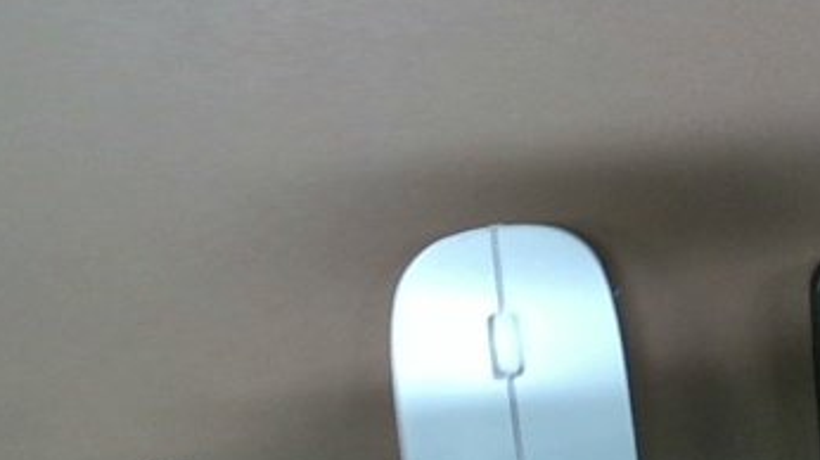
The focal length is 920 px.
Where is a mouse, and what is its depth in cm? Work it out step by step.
Location: (508, 368)
Endpoints: (402, 447), (632, 418)
Apparent span = √((632 − 402)² + (447 − 418)²) = 232 px
Physical span ≈ 5.8 cm
Depth = focal length × physical span ÷ apparent span = 920 × 5.8 ÷ 232 = 23.0 cm
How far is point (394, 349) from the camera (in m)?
0.23
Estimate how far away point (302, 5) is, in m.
0.24
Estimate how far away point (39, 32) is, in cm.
23.5
